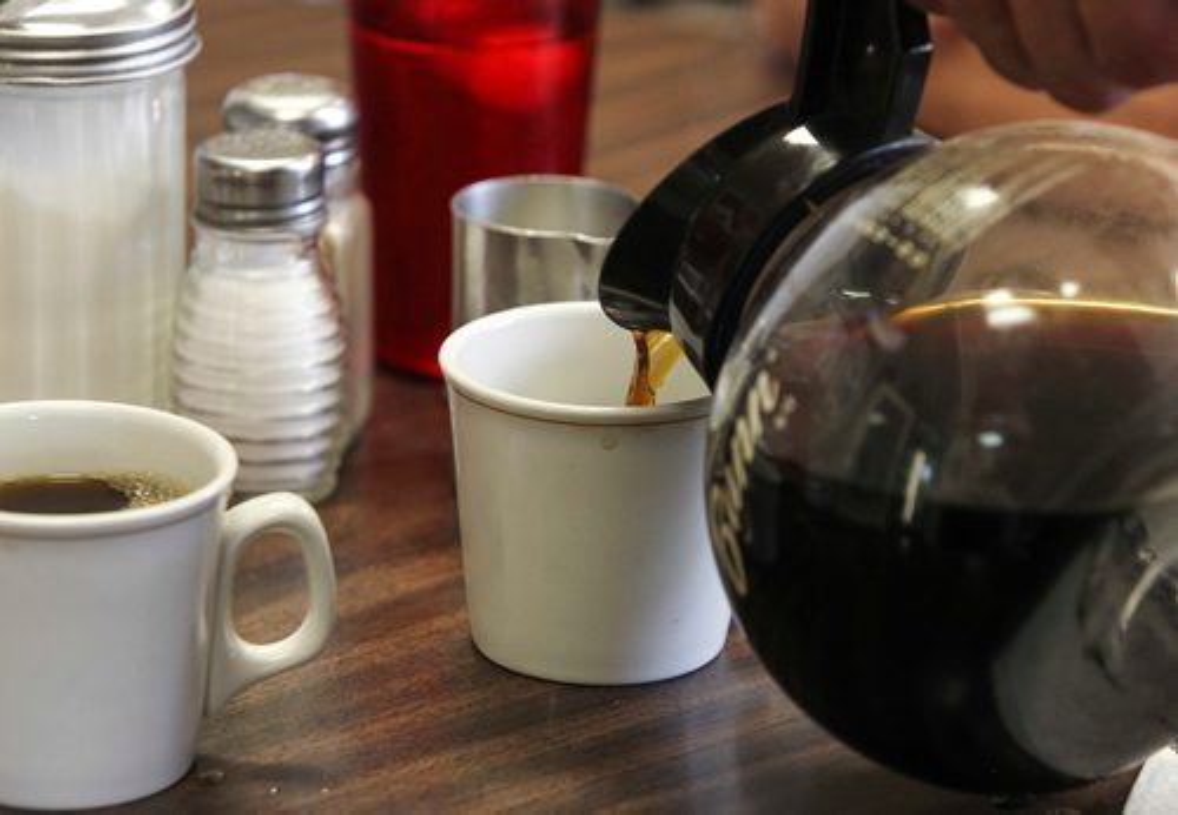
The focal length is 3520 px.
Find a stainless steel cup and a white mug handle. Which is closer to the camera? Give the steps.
Stainless steel cup: at (531, 241), depth ≈ 107.8 cm
White mug handle: at (319, 587), depth ≈ 93.2 cm
Comparison: 93.2 < 107.8
Closer to the camera: white mug handle
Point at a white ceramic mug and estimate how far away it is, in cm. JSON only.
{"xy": [578, 500], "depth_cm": 95.3}
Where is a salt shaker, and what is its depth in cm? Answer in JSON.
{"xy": [265, 314], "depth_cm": 106.2}
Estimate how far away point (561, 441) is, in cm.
94.8
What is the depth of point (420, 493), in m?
1.086
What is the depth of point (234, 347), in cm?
105.6
